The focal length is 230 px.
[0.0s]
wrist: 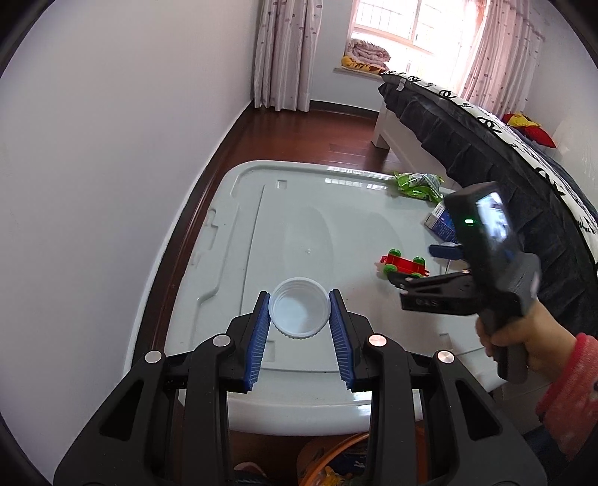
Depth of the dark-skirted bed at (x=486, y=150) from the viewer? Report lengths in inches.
About 19 inches

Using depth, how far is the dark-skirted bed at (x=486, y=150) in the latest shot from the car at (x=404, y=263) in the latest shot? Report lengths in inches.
About 21 inches

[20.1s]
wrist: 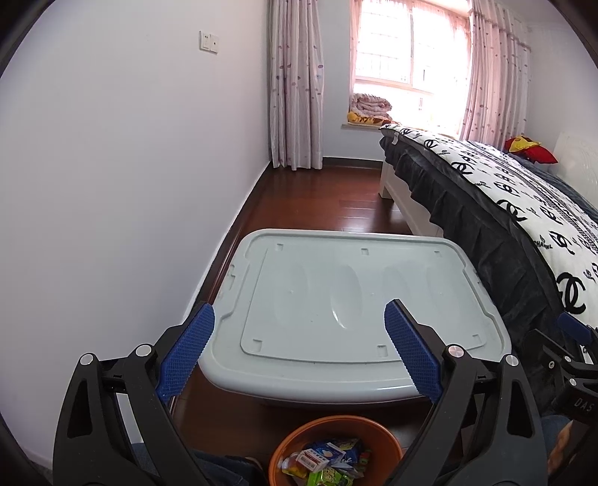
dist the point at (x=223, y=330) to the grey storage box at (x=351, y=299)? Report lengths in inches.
About 10 inches

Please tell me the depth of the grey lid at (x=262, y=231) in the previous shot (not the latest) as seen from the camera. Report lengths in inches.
About 13 inches

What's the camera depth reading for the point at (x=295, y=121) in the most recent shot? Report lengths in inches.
About 71 inches

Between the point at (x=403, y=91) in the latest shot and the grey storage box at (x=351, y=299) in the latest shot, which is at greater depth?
The point at (x=403, y=91) in the latest shot

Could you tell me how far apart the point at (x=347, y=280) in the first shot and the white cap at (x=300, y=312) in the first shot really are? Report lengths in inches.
About 7 inches

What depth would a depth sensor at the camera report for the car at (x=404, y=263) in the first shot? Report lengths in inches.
About 12 inches

